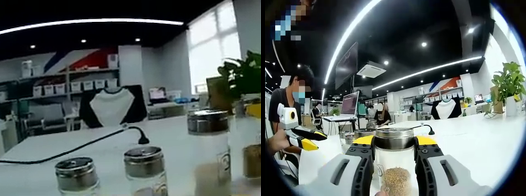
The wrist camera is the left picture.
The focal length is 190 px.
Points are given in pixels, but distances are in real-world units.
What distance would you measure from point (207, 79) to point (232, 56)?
88.53 inches

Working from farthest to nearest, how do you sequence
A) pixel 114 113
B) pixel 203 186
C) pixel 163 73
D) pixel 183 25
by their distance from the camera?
1. pixel 163 73
2. pixel 183 25
3. pixel 114 113
4. pixel 203 186

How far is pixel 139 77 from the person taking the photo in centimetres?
543.0

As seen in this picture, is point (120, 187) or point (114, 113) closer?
point (120, 187)

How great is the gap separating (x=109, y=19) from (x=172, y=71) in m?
2.377

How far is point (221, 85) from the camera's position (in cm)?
105.0

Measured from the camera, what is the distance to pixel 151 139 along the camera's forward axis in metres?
0.681

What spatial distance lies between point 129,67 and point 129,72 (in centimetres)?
13.9

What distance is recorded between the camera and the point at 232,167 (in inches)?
12.35

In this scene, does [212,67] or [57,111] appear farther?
[57,111]

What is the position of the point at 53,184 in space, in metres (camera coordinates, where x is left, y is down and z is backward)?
(0.167, 0.167, -0.342)

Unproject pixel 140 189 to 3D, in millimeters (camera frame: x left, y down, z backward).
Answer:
(-7, 95, -186)

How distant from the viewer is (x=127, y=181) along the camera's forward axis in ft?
1.088

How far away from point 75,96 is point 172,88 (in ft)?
8.761

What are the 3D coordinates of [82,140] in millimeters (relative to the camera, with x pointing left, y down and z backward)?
(211, 177, -794)

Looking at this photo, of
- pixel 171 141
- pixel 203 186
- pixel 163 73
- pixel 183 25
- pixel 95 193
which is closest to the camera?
pixel 95 193

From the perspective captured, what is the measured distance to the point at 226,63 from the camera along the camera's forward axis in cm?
94.2

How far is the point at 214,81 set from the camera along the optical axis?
112.7 centimetres

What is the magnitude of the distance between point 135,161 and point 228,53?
3466mm

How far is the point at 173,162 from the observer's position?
401mm

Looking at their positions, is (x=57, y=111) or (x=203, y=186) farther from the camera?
(x=57, y=111)

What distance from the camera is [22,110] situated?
11.463ft

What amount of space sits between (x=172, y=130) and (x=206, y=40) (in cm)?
343.9
